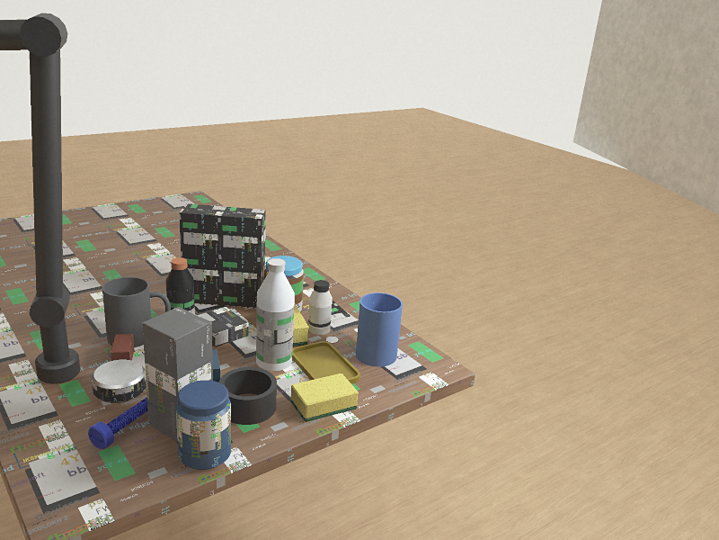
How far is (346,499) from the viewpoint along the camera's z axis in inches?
74.94

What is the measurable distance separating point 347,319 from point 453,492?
2.686 feet

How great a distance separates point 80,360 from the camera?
120.9 centimetres

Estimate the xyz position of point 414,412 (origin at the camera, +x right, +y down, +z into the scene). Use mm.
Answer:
(188, 484, 2295)

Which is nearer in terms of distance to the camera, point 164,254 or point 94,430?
point 94,430

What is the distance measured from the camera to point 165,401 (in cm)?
101.1

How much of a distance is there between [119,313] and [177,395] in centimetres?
30.8

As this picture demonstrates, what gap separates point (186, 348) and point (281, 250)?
771 mm

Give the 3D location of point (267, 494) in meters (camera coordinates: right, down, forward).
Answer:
(-0.259, 0.630, 1.897)

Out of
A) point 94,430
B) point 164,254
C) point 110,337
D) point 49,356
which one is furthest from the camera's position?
point 164,254

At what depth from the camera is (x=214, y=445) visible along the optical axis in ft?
3.15

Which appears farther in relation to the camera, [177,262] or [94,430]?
[177,262]

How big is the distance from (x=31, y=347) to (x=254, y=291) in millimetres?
432

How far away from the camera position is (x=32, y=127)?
3.220 feet

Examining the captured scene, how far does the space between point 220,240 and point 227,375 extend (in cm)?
35.3

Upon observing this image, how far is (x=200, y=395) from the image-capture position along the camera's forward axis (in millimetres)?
956

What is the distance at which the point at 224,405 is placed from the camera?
95.3cm

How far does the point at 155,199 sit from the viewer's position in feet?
6.58

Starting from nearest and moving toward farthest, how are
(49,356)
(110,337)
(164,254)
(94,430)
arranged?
1. (94,430)
2. (49,356)
3. (110,337)
4. (164,254)

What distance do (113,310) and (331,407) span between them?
442mm

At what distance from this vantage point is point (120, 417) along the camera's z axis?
3.371 ft

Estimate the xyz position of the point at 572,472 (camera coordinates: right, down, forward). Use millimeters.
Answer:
(656, 621, 2077)

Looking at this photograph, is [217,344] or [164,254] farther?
[164,254]
